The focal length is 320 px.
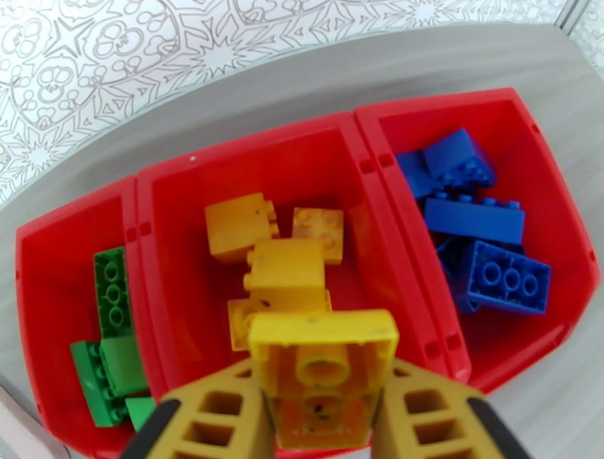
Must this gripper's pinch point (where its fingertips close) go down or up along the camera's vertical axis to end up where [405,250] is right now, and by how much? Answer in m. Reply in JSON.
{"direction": "up", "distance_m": 0.036}

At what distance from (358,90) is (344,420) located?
253mm

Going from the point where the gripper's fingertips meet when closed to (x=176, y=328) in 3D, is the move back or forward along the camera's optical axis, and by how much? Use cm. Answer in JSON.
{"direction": "forward", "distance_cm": 3.6}

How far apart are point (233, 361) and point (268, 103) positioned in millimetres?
202

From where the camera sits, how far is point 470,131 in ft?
0.602

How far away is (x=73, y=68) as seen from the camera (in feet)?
0.611

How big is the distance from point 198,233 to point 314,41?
23.3 centimetres

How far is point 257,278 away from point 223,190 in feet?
0.179

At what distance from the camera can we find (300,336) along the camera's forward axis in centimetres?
6.1

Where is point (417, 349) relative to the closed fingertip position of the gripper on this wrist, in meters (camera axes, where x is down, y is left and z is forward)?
(0.007, -0.042, 0.033)

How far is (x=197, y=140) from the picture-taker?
9.54 inches

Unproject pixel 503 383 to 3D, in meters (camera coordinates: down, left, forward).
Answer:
(0.102, -0.118, 0.149)

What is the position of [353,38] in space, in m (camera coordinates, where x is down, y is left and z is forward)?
(-0.196, -0.041, 0.297)

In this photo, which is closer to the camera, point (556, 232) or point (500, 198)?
point (556, 232)

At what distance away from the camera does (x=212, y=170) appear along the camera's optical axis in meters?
0.156

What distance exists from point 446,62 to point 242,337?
0.311 metres

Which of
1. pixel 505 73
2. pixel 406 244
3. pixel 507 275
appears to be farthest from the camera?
pixel 505 73

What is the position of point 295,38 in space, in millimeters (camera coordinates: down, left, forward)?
(-186, 20, 282)

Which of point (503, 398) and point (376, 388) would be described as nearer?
point (376, 388)

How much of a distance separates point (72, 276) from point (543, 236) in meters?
0.350

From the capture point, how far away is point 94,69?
204 mm

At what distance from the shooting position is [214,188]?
17.1 centimetres

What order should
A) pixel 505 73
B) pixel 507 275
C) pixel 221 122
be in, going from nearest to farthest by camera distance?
pixel 507 275, pixel 221 122, pixel 505 73

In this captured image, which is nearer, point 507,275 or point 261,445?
point 261,445

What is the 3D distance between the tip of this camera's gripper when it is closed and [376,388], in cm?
2.7

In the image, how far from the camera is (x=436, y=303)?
0.125 meters

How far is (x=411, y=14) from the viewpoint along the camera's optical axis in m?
0.294
